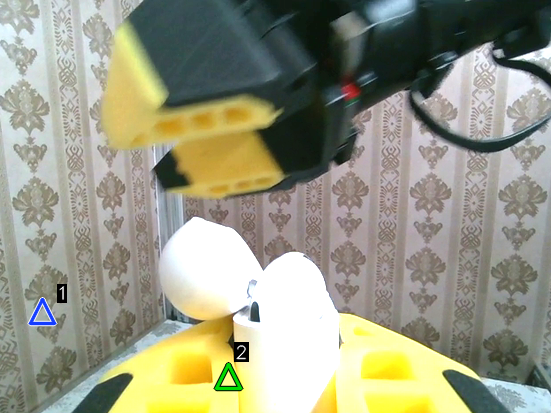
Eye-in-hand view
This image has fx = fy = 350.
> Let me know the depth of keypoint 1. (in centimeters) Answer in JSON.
{"estimate_cm": 52.6}
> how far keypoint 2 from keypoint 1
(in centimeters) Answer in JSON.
{"estimate_cm": 59.5}
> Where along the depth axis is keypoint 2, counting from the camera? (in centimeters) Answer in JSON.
{"estimate_cm": 6.1}
